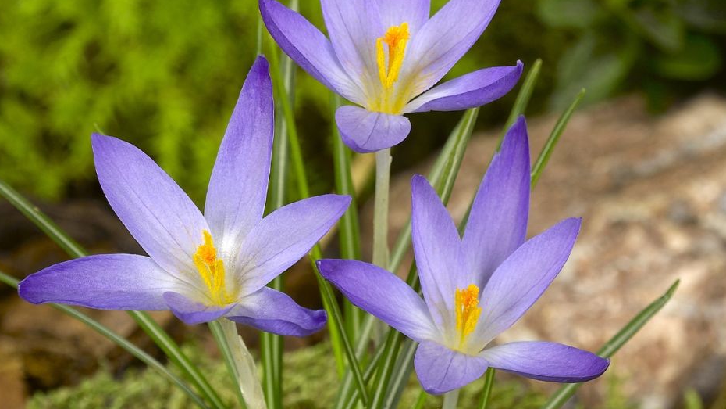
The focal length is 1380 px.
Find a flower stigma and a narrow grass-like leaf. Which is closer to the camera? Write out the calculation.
Flower stigma: pixel (211, 270), depth ≈ 20.9 cm
Narrow grass-like leaf: pixel (561, 400), depth ≈ 26.9 cm
Comparison: 20.9 < 26.9
Closer to the camera: flower stigma
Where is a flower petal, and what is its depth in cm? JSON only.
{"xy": [243, 163], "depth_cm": 21.7}
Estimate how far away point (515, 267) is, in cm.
21.6
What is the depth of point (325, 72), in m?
0.218
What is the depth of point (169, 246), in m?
0.216
